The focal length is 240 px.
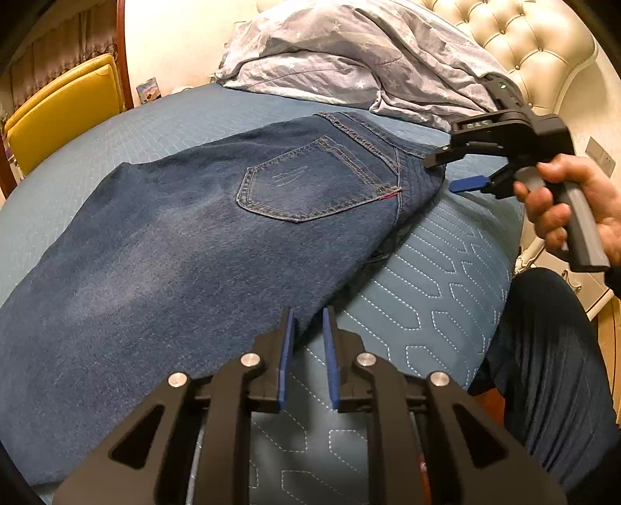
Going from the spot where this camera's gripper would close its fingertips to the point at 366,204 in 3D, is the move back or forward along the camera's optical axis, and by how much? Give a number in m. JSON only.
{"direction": "forward", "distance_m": 0.067}

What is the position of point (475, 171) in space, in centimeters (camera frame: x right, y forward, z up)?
(28.4, 32.2, 14.5)

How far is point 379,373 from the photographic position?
0.224 ft

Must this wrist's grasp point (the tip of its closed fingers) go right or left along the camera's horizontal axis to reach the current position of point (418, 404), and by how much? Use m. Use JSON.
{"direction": "right", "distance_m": 0.035}

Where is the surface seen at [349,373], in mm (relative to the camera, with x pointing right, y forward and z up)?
(13, 74, -40)

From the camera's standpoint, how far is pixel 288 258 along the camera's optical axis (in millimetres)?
159

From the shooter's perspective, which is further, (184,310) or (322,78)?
(322,78)

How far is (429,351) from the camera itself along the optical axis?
11.9 centimetres

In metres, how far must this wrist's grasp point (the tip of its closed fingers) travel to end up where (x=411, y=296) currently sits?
0.07

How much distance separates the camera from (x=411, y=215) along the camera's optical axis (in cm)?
20.5

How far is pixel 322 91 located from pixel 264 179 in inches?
20.65

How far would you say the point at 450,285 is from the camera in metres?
0.16

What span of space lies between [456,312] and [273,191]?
6.98 inches

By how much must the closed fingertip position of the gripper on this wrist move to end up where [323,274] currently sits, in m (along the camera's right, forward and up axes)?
(0.009, 0.021, 0.023)

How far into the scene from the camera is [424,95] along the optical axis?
0.45 metres

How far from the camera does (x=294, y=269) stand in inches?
6.05

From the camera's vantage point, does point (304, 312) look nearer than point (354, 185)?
Yes

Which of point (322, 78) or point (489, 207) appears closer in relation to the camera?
point (489, 207)

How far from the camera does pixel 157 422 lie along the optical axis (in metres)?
0.05

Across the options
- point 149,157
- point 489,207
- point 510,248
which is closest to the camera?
point 510,248

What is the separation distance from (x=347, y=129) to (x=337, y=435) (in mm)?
311

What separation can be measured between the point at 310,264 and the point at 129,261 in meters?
0.14

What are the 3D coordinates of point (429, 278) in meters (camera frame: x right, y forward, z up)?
(0.087, 0.159, -0.016)

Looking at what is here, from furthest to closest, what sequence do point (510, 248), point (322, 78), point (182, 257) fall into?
1. point (322, 78)
2. point (510, 248)
3. point (182, 257)

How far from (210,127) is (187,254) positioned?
363 millimetres

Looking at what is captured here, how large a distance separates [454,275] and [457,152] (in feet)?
0.43

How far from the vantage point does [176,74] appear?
55.00 inches
